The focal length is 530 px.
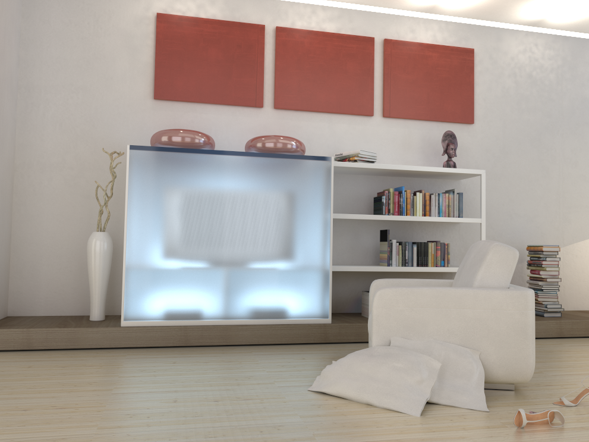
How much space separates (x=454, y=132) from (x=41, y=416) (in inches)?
179

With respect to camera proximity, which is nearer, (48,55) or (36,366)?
(36,366)

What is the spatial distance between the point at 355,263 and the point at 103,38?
10.2ft

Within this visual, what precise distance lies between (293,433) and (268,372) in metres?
1.11

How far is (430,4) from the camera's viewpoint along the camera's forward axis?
207 inches

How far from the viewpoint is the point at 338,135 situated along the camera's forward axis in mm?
5185

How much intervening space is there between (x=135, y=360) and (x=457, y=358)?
82.9 inches

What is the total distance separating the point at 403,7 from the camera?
5.34m

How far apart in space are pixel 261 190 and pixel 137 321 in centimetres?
140

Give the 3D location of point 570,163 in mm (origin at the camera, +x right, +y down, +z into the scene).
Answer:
(3027, -625, 5776)

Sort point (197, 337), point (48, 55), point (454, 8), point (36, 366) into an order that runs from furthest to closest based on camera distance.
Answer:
point (454, 8)
point (48, 55)
point (197, 337)
point (36, 366)

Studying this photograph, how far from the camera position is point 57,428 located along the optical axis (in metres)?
2.26

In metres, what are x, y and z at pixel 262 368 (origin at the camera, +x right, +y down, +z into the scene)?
(-0.21, 0.96, 3.43)

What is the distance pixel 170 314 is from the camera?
4.10 meters

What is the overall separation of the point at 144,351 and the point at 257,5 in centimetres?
333

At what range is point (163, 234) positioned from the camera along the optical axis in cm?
411

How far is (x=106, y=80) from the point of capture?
4.71 m

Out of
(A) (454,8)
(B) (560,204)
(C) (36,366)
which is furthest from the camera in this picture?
(B) (560,204)

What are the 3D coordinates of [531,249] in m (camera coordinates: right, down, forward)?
(2.38, 0.29, 5.28)

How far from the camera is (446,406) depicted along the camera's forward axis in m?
2.68

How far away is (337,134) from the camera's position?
5.18m

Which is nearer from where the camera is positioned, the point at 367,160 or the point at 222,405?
the point at 222,405

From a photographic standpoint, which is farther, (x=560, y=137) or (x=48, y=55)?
(x=560, y=137)
